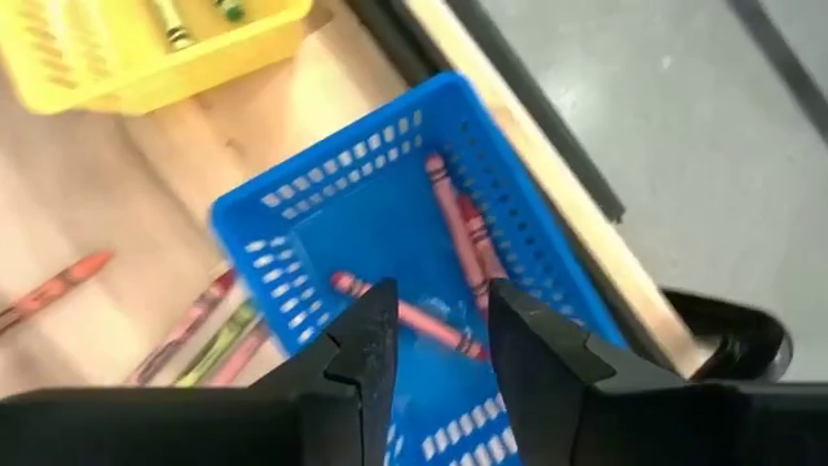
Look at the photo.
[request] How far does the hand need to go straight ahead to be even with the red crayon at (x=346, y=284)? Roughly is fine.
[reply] 3 inches
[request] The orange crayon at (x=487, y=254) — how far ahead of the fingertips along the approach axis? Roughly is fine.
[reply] 4 inches
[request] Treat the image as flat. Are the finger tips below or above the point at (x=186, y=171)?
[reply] below
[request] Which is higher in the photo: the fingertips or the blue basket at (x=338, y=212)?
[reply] the blue basket at (x=338, y=212)
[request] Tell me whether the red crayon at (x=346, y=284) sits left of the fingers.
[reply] yes
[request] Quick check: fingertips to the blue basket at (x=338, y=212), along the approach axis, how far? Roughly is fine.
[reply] 4 inches
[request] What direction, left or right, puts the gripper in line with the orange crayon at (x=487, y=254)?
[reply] right
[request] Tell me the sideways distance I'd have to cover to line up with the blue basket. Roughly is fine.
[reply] left 2 inches
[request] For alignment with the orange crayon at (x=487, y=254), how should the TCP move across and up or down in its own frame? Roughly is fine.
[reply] right 1 inch, down 1 inch
